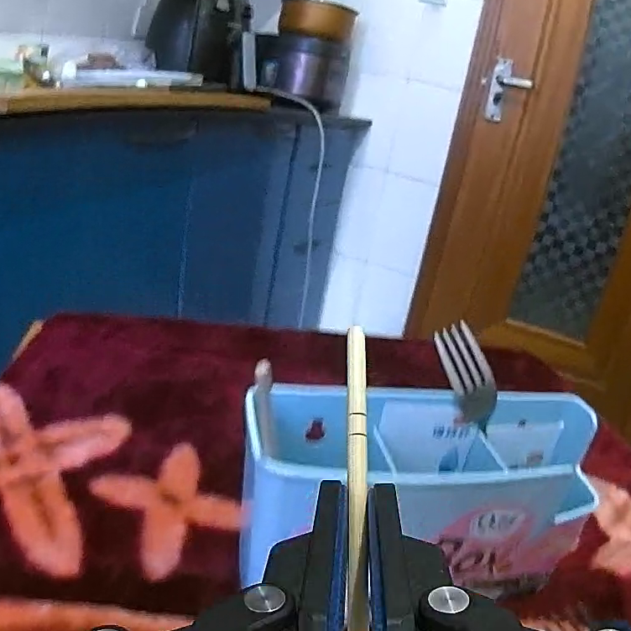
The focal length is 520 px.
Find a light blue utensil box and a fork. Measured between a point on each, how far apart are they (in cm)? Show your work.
Light blue utensil box: at (416, 485), depth ≈ 20.2 cm
Fork: at (464, 376), depth ≈ 26.8 cm
Offset in the image plane ≈ 5.2 cm
Depth offset = 26.8 - 20.2 = 6.6 cm
Distance = √(offset in the image plane² + depth offset²) = √(5.2² + 6.6²) = 8.4 cm
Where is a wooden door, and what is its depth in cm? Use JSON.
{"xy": [592, 124], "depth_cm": 120.6}
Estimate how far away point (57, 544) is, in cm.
24.1
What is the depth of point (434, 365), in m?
0.525
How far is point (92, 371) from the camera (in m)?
0.384
